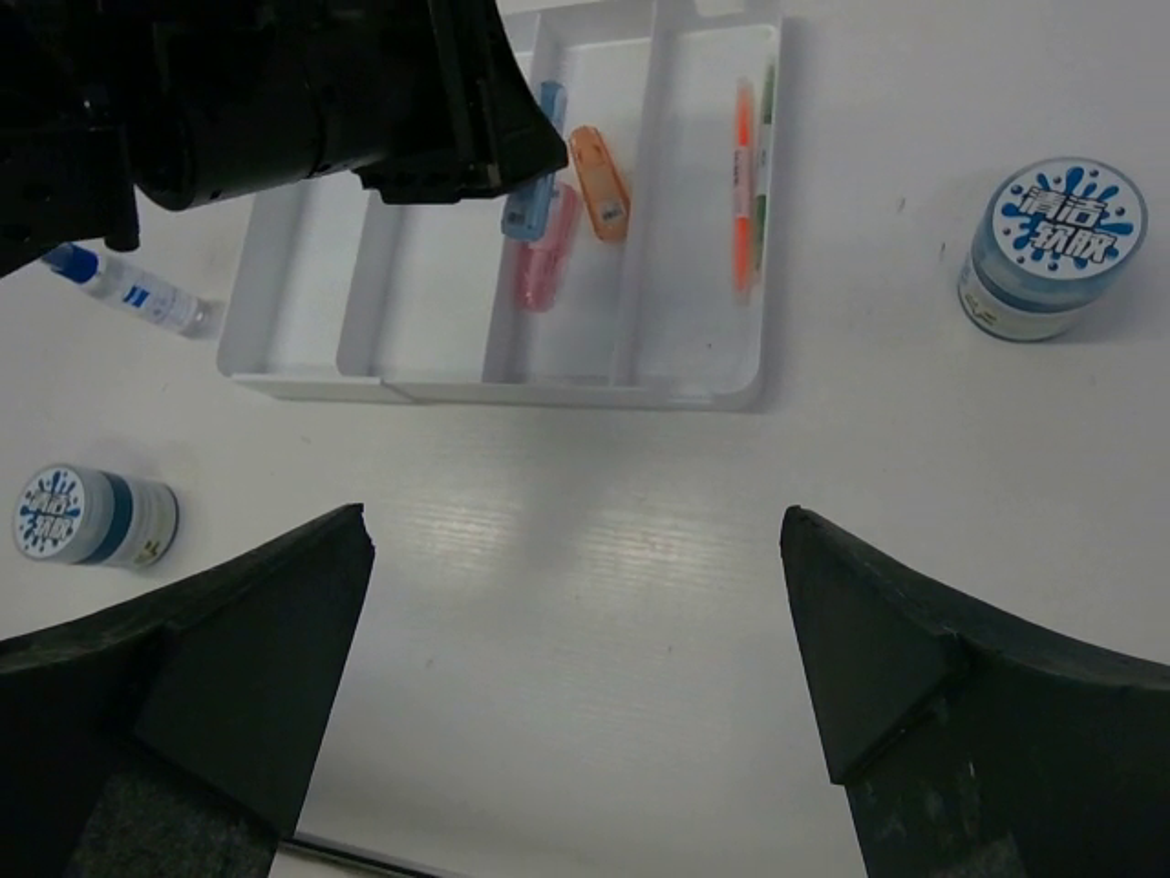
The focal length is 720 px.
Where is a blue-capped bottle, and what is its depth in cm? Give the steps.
Location: (132, 293)
Edge pixels: (123, 310), (142, 269)
Size in pixels = √((142 - 123)² + (310 - 269)²) = 45 px
Real size ≈ 3.1 cm
Depth = focal length × real size / size in pixels = 720 × 3.1 / 45 = 49.6 cm
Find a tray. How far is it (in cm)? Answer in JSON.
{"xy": [494, 381], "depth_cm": 44.5}
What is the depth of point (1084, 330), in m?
0.36
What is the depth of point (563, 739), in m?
0.39
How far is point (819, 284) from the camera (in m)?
0.41
